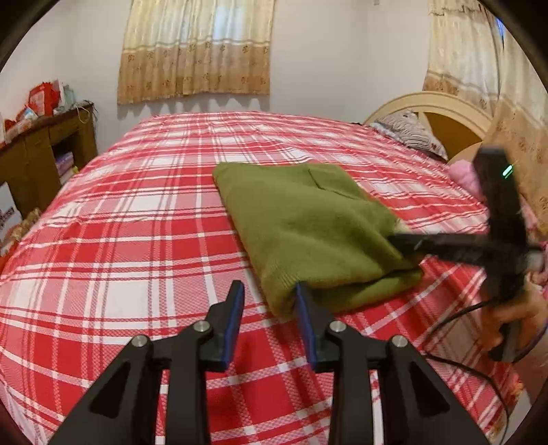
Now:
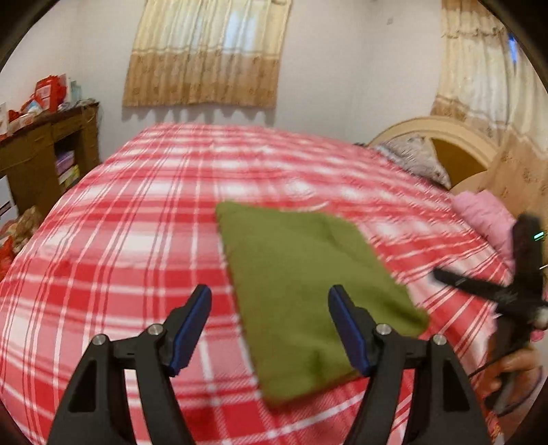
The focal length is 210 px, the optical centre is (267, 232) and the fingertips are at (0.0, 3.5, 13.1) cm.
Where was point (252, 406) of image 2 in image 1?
[261, 334]
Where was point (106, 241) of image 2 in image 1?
[114, 204]
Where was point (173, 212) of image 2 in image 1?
[177, 177]
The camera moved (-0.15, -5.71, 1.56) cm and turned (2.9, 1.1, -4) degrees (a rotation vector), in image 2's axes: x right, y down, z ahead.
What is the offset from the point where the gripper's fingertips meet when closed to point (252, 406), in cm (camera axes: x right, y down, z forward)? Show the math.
In image 1: (261, 334)
Lens distortion: too large to triangulate
Depth ≈ 12.9 cm
Right of the camera ≈ -1.2 cm
Down from the camera ≈ 14.4 cm
Offset = (right, down, depth) - fingertips = (-1.2, 14.4, 12.9) - (0.0, 3.5, 13.1) = (-1.2, 10.9, -0.2) cm
Would closing now pinch that exact spot? no
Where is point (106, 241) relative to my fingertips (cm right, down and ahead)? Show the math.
In image 1: (114, 204)
Lens distortion: too large to triangulate
Depth ≈ 23.4 cm
Right of the camera ≈ -23.0 cm
Down from the camera ≈ 1.2 cm
Offset = (right, down, depth) - fingertips = (-23.0, 1.2, 23.4) - (0.0, 3.5, 13.1) = (-23.0, -2.3, 10.3) cm
Would closing now pinch that exact spot? no
